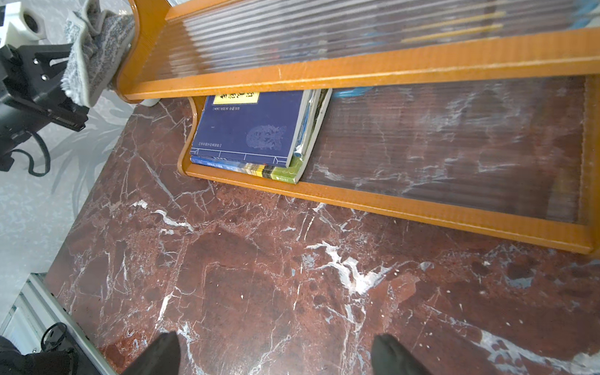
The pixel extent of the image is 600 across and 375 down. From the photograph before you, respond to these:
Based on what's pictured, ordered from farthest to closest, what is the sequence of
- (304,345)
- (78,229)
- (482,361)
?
(78,229) > (304,345) > (482,361)

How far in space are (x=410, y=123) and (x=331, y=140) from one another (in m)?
0.099

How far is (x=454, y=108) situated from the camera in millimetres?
315

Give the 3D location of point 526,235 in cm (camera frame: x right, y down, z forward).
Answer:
(18.3, 3.7, 22.3)

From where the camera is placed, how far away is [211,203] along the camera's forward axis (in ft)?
1.310

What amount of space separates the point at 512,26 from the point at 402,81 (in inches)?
2.33

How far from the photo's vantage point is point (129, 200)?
1.590 ft

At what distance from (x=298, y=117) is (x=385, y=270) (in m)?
0.201

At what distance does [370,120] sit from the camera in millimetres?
350

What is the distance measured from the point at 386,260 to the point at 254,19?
10.91 inches

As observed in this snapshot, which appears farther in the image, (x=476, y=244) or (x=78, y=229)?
(x=78, y=229)

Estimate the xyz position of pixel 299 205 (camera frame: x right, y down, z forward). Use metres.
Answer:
(-0.002, 0.024, 0.340)

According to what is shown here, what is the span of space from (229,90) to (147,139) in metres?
0.419

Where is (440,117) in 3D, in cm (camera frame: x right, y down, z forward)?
(16.2, -7.6, 31.7)

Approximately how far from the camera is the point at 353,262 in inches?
11.34

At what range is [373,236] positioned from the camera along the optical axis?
0.957 feet

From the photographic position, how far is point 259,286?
0.315 m

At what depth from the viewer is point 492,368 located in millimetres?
218

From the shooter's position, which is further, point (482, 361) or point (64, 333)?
point (64, 333)

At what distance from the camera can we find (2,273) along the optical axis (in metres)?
0.483

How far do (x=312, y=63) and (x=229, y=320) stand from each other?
0.964ft

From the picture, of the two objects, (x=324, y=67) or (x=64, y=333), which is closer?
(x=324, y=67)

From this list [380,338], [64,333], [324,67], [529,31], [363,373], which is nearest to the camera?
[380,338]
